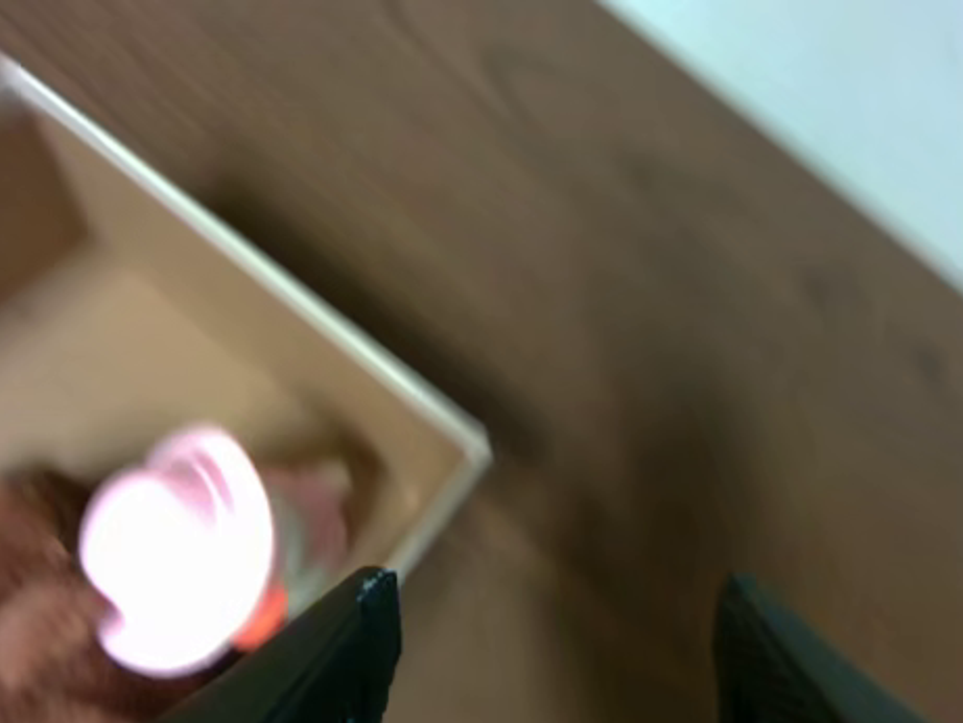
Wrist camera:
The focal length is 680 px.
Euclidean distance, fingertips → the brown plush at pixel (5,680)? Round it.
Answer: 15 cm
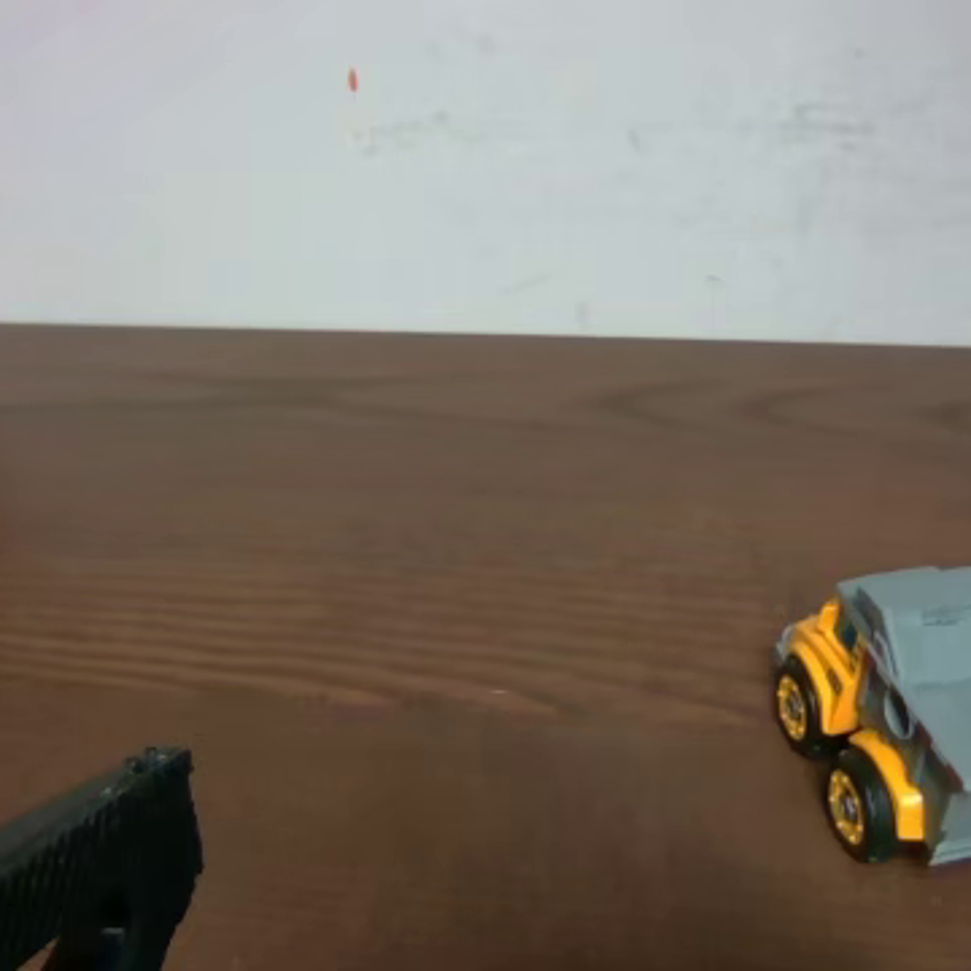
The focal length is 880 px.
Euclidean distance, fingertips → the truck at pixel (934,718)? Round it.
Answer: 18 cm
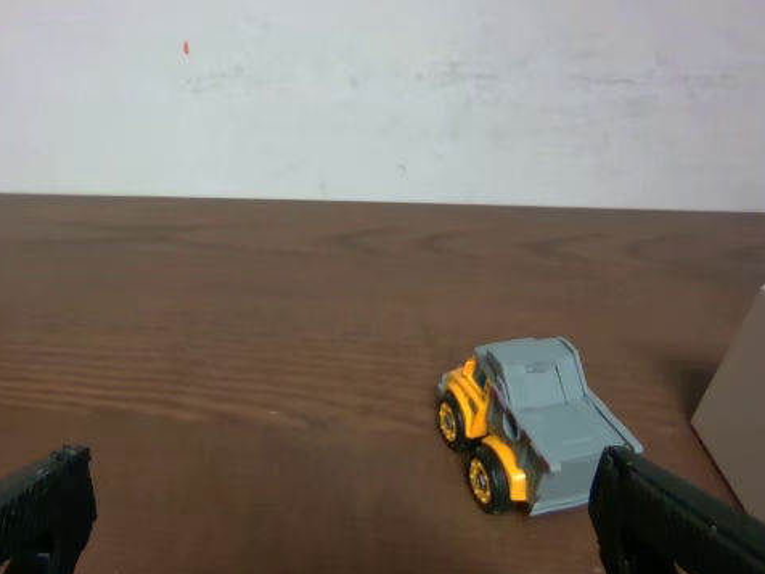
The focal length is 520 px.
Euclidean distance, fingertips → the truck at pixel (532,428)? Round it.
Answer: 18 cm
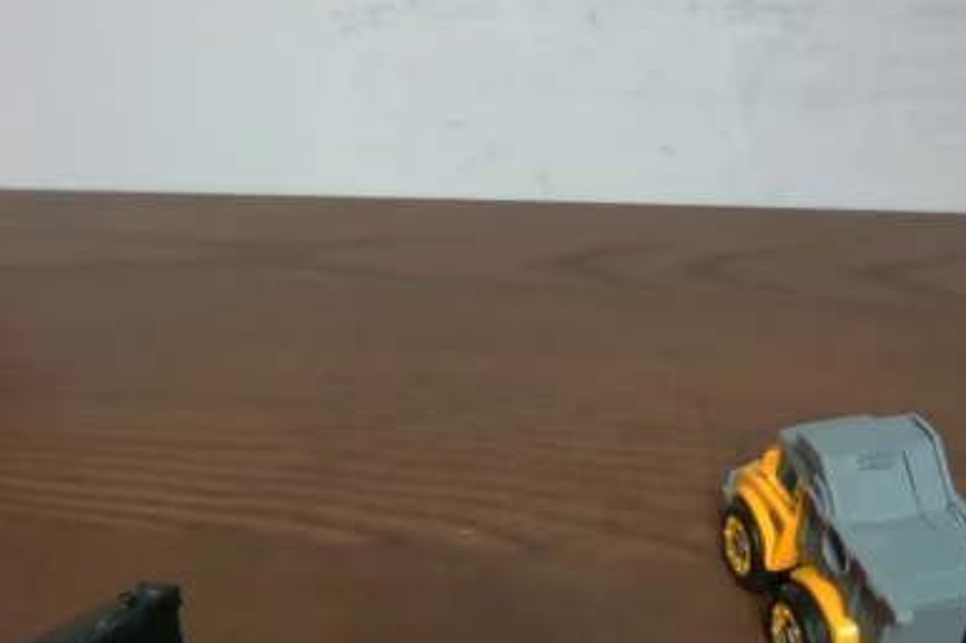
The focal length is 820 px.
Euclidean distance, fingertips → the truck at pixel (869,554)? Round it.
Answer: 18 cm
